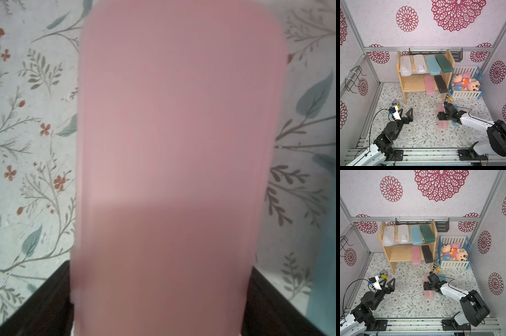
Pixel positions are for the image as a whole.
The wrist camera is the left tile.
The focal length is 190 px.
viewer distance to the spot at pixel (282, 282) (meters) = 0.128
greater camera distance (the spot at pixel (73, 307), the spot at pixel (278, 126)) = spot at pixel (278, 126)
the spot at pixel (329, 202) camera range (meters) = 0.125
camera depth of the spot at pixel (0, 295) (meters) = 0.169
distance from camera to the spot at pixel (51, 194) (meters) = 0.164
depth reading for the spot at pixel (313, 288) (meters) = 0.125
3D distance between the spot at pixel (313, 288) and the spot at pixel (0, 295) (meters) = 0.256
